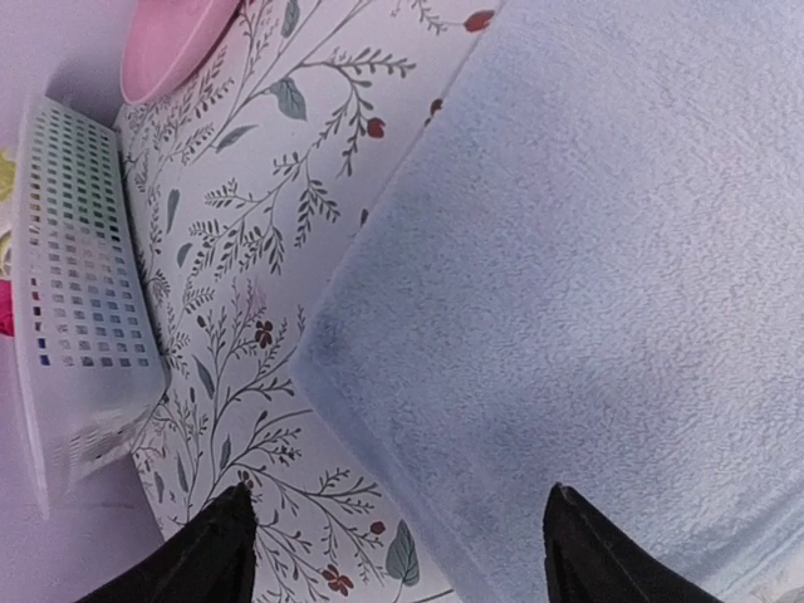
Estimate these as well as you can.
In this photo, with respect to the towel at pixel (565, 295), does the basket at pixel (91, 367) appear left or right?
left
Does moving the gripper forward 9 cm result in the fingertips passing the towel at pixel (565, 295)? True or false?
True
